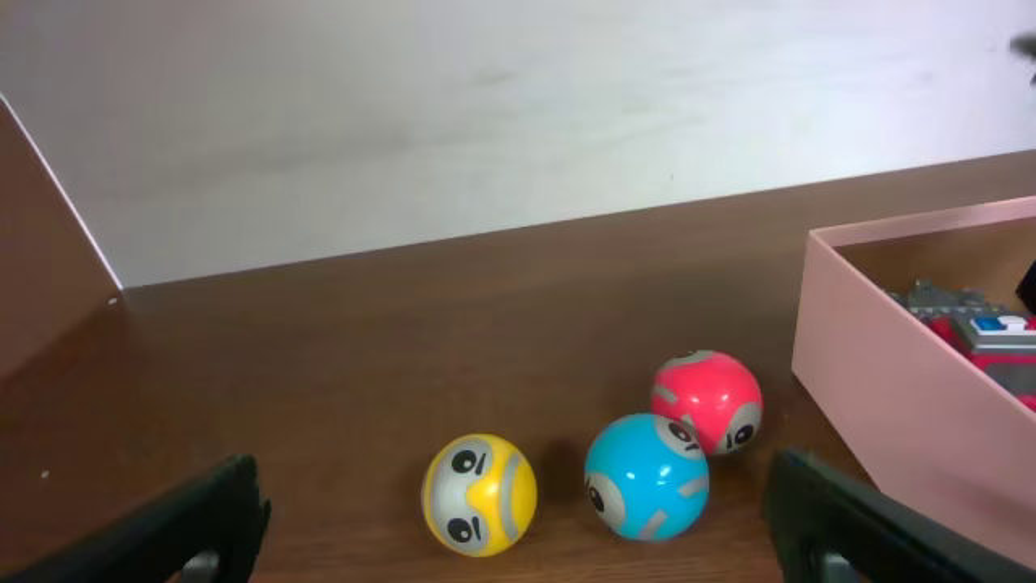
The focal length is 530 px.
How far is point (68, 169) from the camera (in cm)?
61.0
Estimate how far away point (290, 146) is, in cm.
59.0
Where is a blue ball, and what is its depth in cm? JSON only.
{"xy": [645, 476], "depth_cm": 23.3}
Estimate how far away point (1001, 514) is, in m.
0.192
